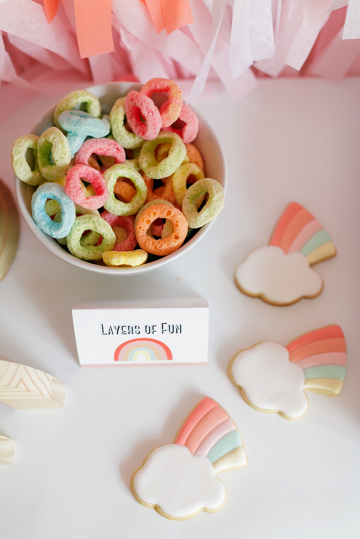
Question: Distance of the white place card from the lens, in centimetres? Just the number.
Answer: 43.1

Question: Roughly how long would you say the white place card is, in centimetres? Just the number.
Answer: 8.8

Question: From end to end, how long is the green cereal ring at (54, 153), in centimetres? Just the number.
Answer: 3.4

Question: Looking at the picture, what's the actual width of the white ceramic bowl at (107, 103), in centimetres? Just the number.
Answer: 14.2

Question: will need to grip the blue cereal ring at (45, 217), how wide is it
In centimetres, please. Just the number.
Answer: 3.6

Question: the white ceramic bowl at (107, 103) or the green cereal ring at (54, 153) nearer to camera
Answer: green cereal ring

